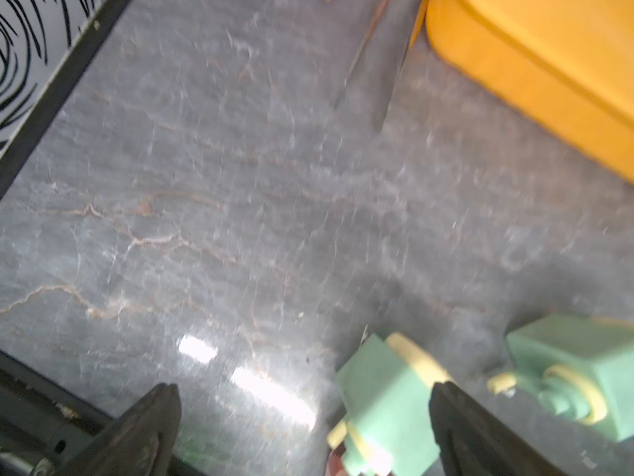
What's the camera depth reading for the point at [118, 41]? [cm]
23.4 centimeters.

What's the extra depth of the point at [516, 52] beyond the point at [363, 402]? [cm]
3.3 centimeters.

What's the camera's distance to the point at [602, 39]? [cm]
20.7 centimeters.

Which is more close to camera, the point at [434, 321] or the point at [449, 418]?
The point at [449, 418].

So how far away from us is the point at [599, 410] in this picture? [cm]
18.8 centimeters.

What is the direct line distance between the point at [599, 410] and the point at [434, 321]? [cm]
10.9 centimeters.

